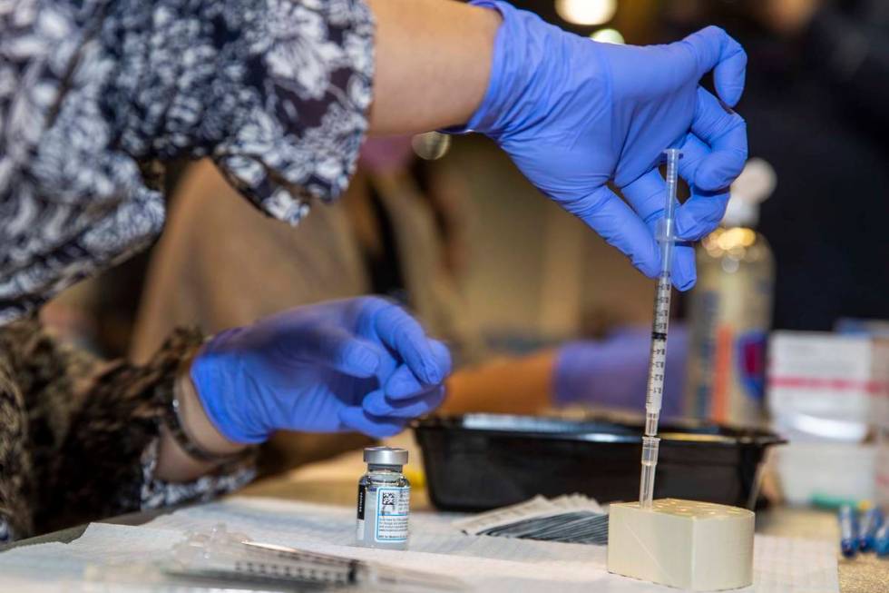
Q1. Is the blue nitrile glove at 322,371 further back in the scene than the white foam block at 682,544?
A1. Yes

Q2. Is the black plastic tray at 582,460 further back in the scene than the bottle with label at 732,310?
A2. No

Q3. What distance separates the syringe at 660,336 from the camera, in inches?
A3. ~27.8 in

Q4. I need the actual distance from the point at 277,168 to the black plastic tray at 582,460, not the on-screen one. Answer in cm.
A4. ~25.7 cm

